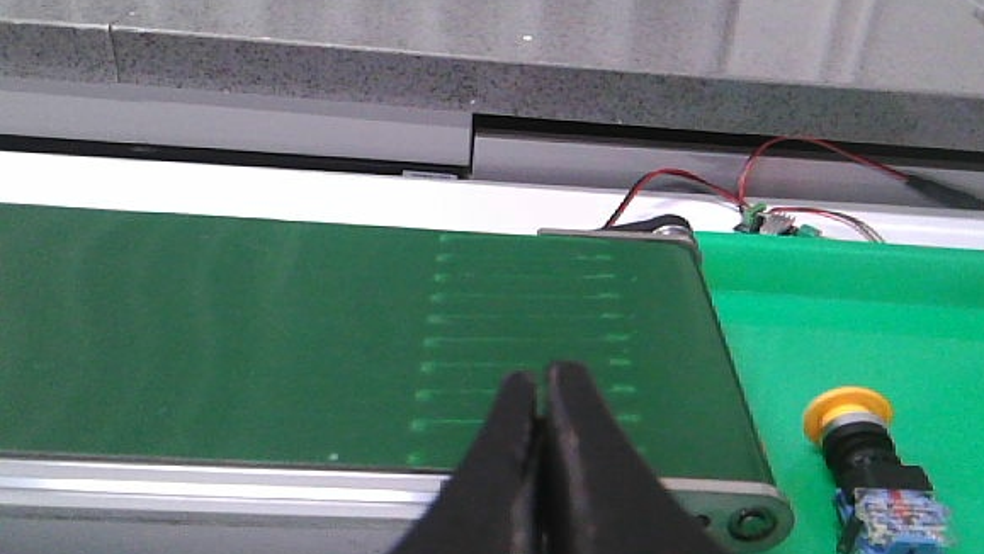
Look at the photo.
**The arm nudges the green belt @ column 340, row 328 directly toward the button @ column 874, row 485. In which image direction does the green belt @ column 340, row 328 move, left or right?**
right

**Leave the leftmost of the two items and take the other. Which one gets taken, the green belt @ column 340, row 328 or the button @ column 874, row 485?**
the button

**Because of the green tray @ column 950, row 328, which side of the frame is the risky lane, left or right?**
right

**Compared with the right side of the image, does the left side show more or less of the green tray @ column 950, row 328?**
less

